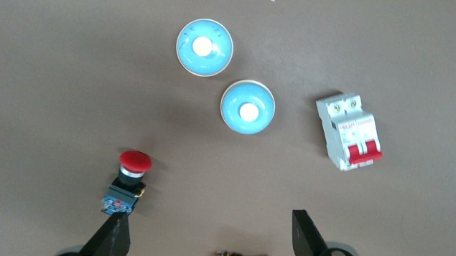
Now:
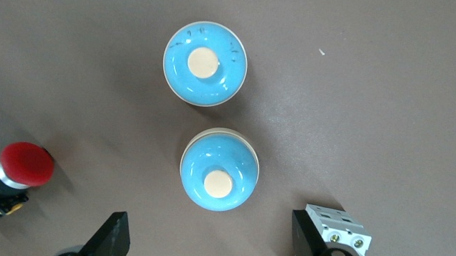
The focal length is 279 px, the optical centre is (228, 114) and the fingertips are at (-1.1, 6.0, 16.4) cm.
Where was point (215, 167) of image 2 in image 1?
[242, 104]
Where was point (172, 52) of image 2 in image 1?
[182, 50]
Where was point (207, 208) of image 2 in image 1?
[251, 132]
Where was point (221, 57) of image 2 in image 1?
[211, 37]
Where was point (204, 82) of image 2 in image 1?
[209, 57]
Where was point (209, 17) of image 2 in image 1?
[191, 18]
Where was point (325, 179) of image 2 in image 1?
[319, 79]
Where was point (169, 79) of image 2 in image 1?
[188, 68]
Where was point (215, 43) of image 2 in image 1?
[203, 31]
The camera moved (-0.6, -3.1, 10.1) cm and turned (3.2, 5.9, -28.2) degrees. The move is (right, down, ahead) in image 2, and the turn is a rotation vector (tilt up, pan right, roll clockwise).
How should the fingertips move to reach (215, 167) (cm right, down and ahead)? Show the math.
Same point in image 1: (242, 104)
Lens distortion: small
With the camera's turn undone = (242, 104) rotated by (-3.2, -5.9, 28.2) degrees = (214, 120)
Disparity in y = 120 - 167 = -47 px
Pixels from centre = 120 - 114 = 6 px
Depth = (focal length × move down - pixels from centre × move ahead) / disparity = (279 × (-3.1) - 6 × 10.1) / (-47) = (-864.9 - 60.6) / (-47) = -925.5 / (-47) = 19.7 cm
Right of the camera = (x - centre x) × depth / focal length = (215 - 228) × 19.7 / 279 = -0.9 cm
Down from the camera = (y - centre y) × depth / focal length = (167 - 114) × 19.7 / 279 = 3.7 cm
Offset = (right, down, depth) - fingertips = (-0.9, 3.7, 19.7) - (-1.1, 6.0, 16.4) = (0.2, -2.3, 3.3) cm
Between the fingers? no
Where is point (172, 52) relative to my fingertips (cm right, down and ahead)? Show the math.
Same point in image 1: (182, 50)
Lens distortion: small
With the camera's turn undone = (182, 50) rotated by (-3.2, -5.9, 28.2) degrees = (186, 44)
Disparity in x = 186 - 172 = 14 px
Pixels from centre = 186 - 228 = -42 px
Depth = (focal length × move right - pixels from centre × move ahead) / disparity = (279 × (-0.6) - (-42) × 10.1) / 14 = (-167.4 - (-424.2)) / 14 = 256.8 / 14 = 18.3 cm
Right of the camera = (x - centre x) × depth / focal length = (172 - 228) × 18.3 / 279 = -3.7 cm
Down from the camera = (y - centre y) × depth / focal length = (52 - 114) × 18.3 / 279 = -4.1 cm
Offset = (right, down, depth) - fingertips = (-3.7, -4.1, 18.3) - (-1.1, 6.0, 16.4) = (-2.6, -10.1, 1.9) cm
Between the fingers? no
